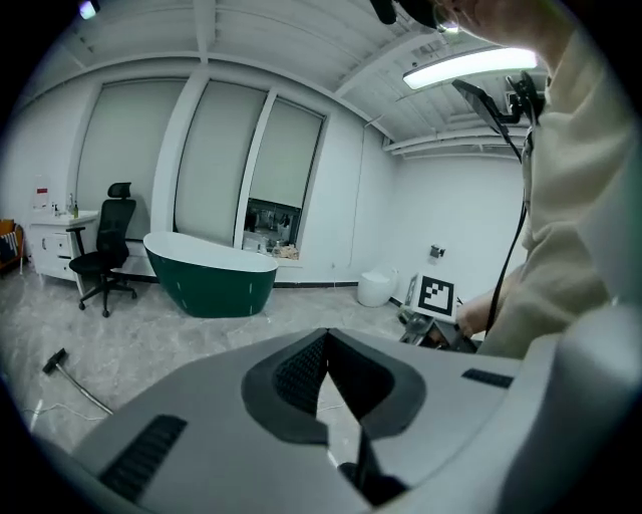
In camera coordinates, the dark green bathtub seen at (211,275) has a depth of 101 centimeters.
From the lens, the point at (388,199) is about 251 centimeters away.
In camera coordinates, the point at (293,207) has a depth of 203 centimeters.
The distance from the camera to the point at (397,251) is 237 centimeters.
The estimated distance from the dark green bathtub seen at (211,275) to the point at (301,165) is 173 centimeters.
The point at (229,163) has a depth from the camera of 145 centimeters.
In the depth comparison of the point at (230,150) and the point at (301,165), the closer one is the point at (230,150).
